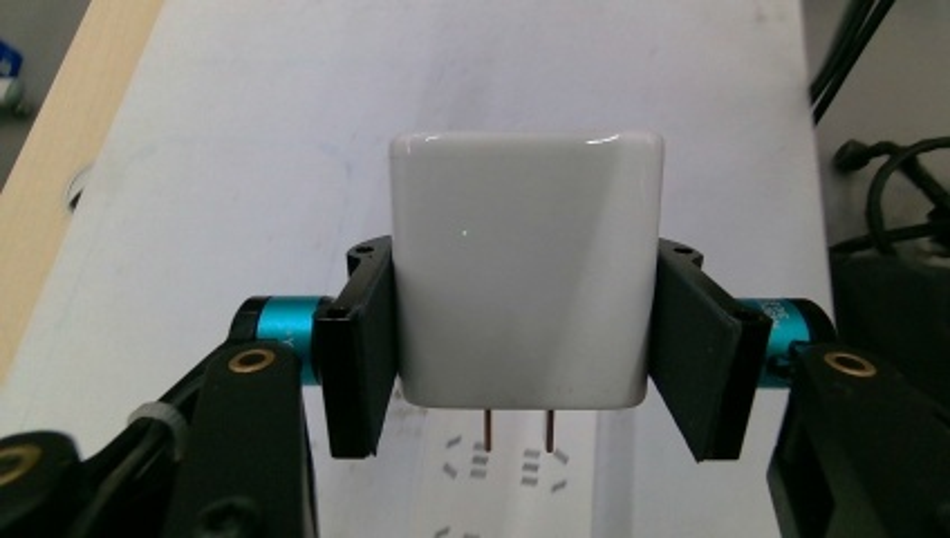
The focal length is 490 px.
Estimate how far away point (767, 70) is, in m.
0.35
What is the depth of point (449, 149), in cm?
8.7
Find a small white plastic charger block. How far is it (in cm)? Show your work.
Position in the image: (525, 209)
Endpoints: (526, 135), (526, 409)
Size in the image = 409 - 135 = 274 px
True size ≈ 5.3 cm
Depth = focal length * true size / size in the image = 490 * 5.3 / 274 = 9.5 cm
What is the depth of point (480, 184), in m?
0.09
